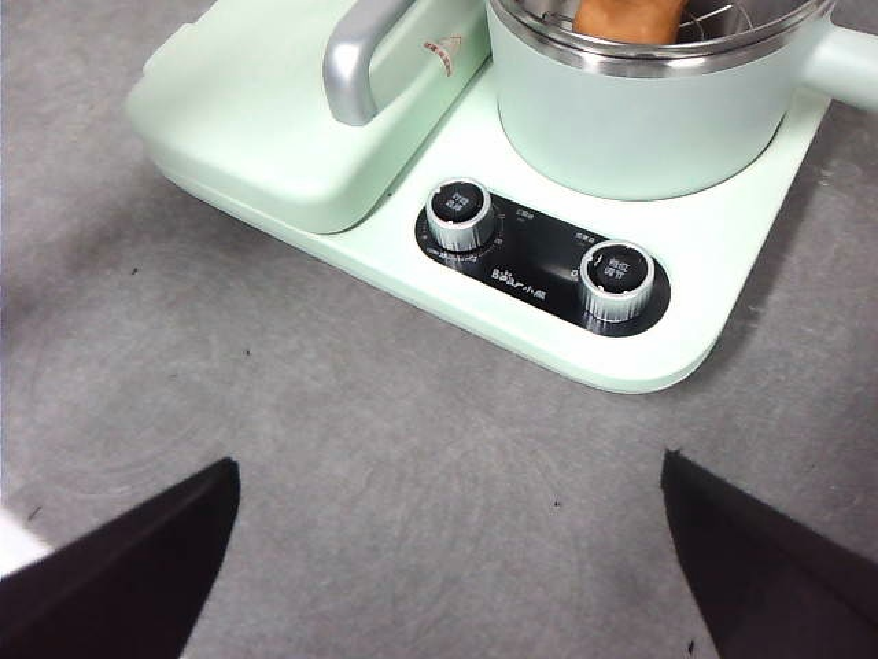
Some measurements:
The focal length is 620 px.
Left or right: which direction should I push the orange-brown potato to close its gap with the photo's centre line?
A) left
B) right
A) left
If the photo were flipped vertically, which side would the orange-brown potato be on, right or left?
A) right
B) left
A) right
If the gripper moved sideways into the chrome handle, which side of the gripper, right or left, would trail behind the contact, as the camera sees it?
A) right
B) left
A) right
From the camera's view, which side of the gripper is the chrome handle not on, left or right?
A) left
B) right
B) right
